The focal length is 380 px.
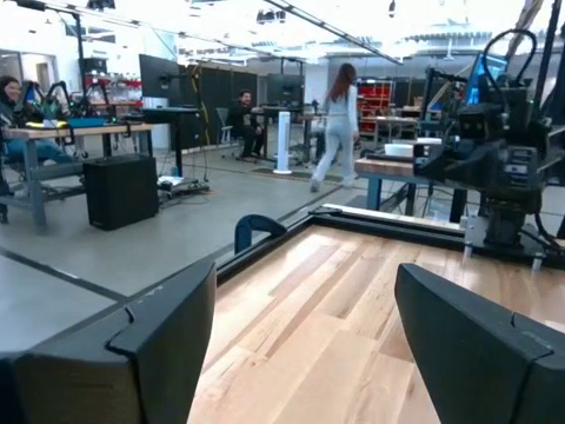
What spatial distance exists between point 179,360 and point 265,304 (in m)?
0.409

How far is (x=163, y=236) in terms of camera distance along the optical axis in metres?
2.943

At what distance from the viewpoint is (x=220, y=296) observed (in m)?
0.498

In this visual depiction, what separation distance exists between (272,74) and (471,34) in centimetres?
250.0

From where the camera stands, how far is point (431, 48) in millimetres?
4747

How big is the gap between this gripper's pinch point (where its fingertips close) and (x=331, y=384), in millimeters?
272

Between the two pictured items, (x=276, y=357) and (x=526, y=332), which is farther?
(x=276, y=357)

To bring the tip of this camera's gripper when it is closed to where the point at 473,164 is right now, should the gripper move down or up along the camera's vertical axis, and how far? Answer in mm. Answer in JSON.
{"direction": "up", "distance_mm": 87}

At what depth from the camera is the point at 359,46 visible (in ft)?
16.152

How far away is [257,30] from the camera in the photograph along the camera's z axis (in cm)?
507.7

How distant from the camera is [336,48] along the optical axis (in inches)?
196.57

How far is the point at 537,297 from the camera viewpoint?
51.7 centimetres

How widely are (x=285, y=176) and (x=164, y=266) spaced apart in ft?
9.055

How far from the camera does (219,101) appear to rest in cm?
505.0

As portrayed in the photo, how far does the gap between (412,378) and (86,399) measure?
0.368 m

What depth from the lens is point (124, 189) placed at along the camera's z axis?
3.208 meters

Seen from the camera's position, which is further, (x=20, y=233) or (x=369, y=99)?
(x=369, y=99)

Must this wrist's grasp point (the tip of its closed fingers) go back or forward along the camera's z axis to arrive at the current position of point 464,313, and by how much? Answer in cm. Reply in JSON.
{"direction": "back", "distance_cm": 3.4}

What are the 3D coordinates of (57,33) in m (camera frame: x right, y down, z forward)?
(-2.747, -2.172, 4.592)

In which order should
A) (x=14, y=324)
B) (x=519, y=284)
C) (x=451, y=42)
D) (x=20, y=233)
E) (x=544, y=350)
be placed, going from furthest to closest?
1. (x=451, y=42)
2. (x=20, y=233)
3. (x=14, y=324)
4. (x=519, y=284)
5. (x=544, y=350)

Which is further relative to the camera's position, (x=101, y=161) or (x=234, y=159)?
(x=234, y=159)

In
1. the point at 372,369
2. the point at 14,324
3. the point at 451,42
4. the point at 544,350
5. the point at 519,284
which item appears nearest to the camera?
the point at 544,350

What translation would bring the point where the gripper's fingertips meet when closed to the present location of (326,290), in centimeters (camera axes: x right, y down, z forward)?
(5.0, 8.6, 40.6)

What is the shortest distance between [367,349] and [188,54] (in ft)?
17.914

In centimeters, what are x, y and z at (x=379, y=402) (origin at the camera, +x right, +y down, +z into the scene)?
(8.3, 16.3, 32.3)

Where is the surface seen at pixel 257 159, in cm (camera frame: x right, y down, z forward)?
(-36.7, -75.3, 550.9)

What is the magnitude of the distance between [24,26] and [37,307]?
403.6 cm
